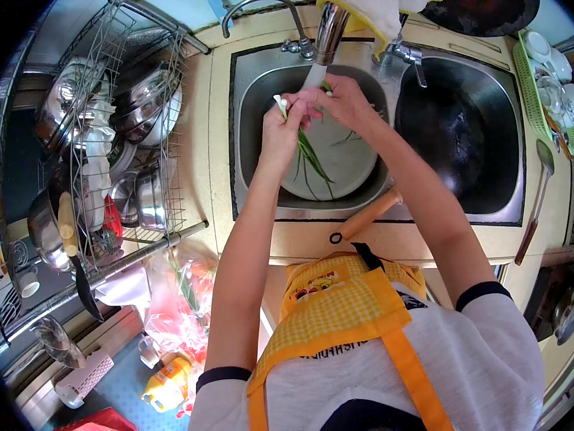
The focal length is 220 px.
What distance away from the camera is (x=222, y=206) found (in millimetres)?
521

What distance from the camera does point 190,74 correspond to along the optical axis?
1.562 feet

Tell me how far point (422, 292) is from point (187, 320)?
0.562 metres

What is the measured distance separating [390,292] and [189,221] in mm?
501

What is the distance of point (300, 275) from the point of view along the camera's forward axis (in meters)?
0.416

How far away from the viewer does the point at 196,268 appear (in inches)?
20.54

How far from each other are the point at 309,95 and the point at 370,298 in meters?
0.268

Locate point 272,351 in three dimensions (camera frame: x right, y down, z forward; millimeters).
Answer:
(-17, 135, 191)

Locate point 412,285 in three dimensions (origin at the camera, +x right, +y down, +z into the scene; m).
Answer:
(0.226, 0.125, 0.340)

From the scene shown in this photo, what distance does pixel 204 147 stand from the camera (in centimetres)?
50.0

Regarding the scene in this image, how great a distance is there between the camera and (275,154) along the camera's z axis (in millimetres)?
291

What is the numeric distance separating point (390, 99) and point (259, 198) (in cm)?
35.1

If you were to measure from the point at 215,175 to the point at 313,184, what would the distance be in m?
0.240

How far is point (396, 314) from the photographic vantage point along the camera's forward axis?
17.1cm

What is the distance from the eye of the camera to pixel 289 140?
290 millimetres

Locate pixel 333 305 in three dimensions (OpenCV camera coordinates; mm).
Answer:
(49, 96, 219)

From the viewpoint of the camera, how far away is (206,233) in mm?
541
